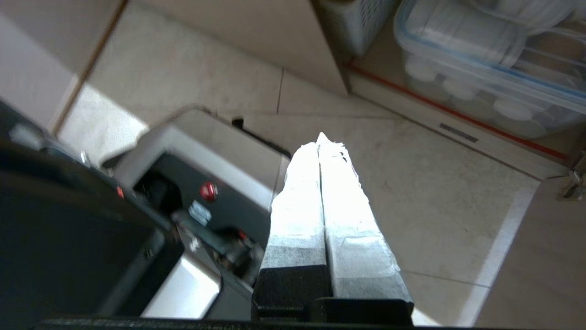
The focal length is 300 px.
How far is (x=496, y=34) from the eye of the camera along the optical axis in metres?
0.372

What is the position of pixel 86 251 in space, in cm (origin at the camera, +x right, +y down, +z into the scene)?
(-18.0, 7.4, 25.4)

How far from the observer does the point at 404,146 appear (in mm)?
672

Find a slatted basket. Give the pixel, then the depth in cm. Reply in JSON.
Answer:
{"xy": [354, 23], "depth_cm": 50.3}

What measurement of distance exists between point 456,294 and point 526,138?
334mm

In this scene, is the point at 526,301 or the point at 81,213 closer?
the point at 81,213

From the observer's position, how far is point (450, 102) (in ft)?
1.788

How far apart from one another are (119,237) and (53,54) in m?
0.977

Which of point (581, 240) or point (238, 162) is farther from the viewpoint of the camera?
point (238, 162)

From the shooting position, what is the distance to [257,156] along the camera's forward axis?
504 millimetres

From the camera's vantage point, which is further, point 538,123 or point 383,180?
point 383,180

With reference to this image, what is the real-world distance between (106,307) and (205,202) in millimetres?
252

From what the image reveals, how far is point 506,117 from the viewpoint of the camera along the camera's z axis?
1.592ft

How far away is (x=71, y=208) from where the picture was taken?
22.8 centimetres

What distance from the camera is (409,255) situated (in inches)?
25.07

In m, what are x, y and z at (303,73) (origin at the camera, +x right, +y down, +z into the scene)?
(0.025, -0.218, 0.688)

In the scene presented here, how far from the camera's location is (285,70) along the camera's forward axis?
2.584ft

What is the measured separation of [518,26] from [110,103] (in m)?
1.086
